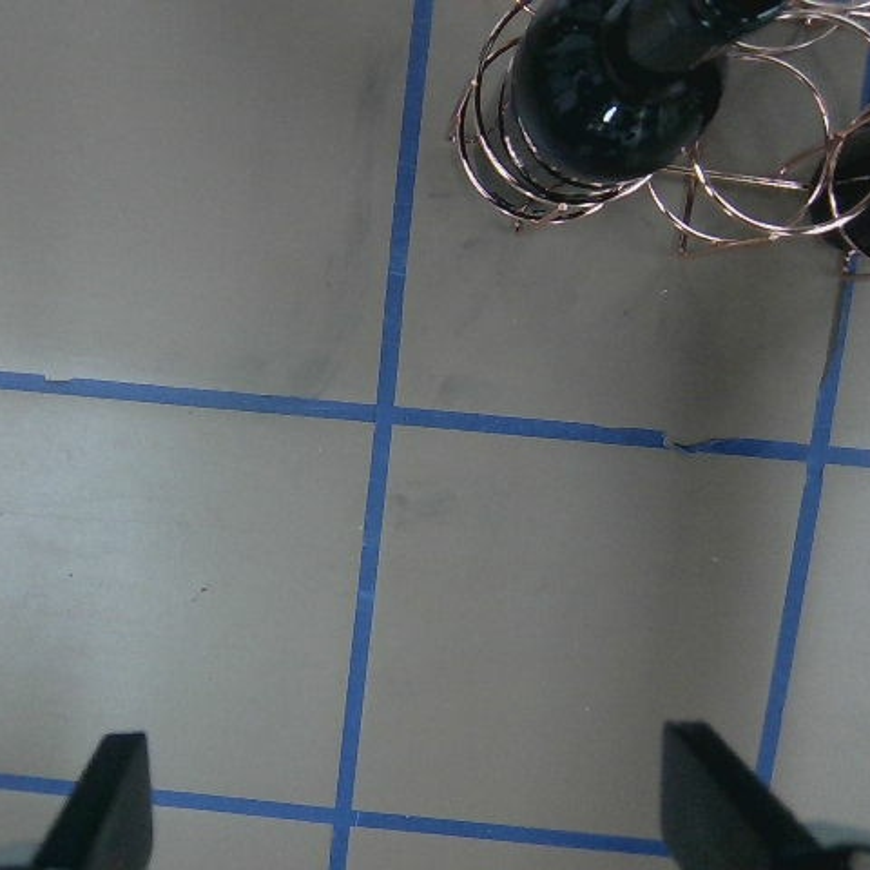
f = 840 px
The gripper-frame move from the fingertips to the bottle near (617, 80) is 7.6 cm right, 16.1 cm up and 12.0 cm forward.
